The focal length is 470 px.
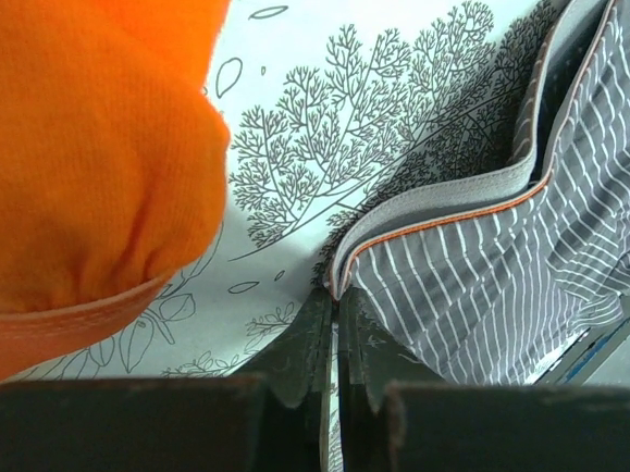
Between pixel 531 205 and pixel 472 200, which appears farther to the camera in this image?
pixel 531 205

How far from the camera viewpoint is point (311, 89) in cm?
10.9

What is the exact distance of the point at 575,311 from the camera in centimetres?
29.2

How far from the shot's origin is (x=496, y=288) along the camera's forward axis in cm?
20.4

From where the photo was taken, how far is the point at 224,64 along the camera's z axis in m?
0.10

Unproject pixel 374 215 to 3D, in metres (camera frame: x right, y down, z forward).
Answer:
(0.018, -0.006, 0.140)

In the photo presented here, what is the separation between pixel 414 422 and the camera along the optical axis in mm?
32

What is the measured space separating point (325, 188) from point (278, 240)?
0.02 m

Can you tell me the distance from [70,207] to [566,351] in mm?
393

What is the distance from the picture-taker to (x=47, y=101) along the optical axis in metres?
0.07

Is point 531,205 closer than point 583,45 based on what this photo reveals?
No

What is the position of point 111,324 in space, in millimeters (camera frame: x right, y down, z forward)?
(-40, 18, 95)

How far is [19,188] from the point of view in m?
0.07

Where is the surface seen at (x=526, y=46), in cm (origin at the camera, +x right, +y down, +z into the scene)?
(6.7, -6.0, 14.3)

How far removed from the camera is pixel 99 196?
3.15 inches

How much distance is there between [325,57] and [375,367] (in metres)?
0.07

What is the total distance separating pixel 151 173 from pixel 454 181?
96 mm

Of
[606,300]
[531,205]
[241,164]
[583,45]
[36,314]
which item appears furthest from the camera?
[606,300]

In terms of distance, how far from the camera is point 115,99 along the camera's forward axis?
0.07 metres

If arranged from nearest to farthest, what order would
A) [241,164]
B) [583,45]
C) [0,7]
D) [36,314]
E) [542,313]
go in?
[0,7] < [36,314] < [241,164] < [583,45] < [542,313]

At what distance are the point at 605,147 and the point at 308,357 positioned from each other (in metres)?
0.18

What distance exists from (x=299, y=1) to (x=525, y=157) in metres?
0.10

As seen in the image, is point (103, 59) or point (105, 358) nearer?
point (103, 59)
